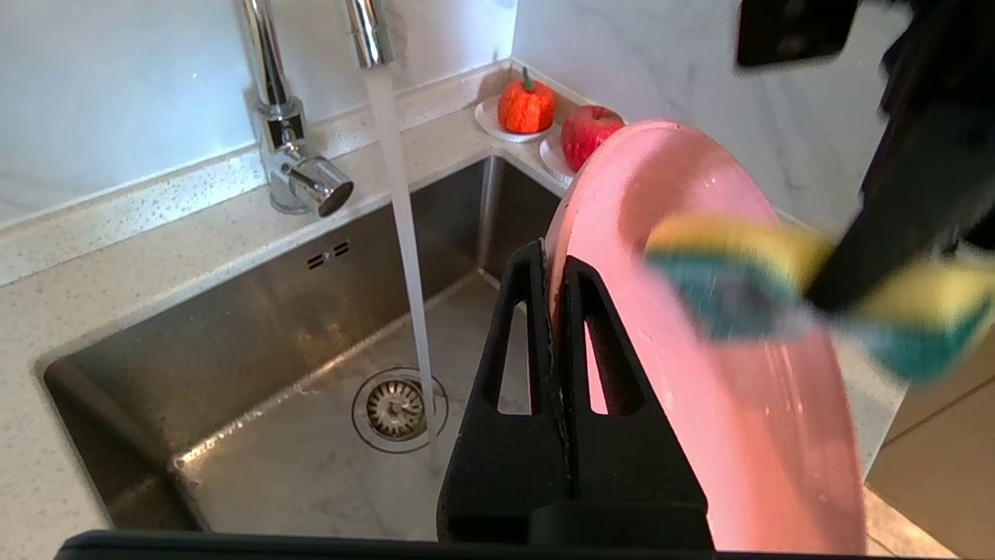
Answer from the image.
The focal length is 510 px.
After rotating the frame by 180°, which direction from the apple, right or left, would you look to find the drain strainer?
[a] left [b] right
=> [b] right
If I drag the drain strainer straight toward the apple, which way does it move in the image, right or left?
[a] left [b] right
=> [b] right
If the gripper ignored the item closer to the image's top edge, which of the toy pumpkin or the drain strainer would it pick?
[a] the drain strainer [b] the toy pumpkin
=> [a] the drain strainer
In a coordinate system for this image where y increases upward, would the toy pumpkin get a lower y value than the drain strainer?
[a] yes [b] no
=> [b] no
